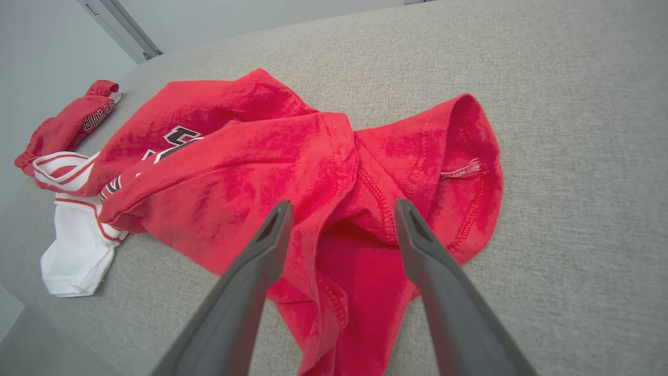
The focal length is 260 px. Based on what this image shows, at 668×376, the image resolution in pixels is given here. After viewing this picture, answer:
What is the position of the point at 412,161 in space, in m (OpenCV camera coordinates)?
(0.046, -0.015, 0.152)

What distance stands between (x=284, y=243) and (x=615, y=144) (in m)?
0.206

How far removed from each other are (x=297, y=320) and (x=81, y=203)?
0.316 m

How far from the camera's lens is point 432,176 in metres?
0.145

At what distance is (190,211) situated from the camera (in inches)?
6.67

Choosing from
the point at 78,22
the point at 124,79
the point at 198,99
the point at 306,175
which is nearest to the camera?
the point at 306,175

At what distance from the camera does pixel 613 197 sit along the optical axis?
0.138m

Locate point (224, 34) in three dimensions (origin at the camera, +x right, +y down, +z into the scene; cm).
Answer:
(-36.7, -50.7, 84.9)

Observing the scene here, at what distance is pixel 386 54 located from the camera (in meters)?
0.265

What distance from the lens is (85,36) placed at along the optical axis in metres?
0.756

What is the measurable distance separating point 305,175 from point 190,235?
0.308 feet

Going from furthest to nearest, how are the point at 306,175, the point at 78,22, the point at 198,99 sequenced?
the point at 78,22, the point at 198,99, the point at 306,175

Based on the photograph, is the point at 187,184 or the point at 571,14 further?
the point at 571,14

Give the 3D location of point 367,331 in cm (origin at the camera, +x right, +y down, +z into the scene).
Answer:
(1.8, 7.9, 14.0)

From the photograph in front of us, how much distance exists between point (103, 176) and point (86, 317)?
138mm

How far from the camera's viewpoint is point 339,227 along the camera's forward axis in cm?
16.9

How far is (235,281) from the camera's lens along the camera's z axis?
0.070 m

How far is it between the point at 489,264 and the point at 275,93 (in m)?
0.204

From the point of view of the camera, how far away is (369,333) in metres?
0.140

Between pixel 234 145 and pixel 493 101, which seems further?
pixel 493 101

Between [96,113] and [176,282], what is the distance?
35.4 centimetres

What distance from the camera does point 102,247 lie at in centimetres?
24.2
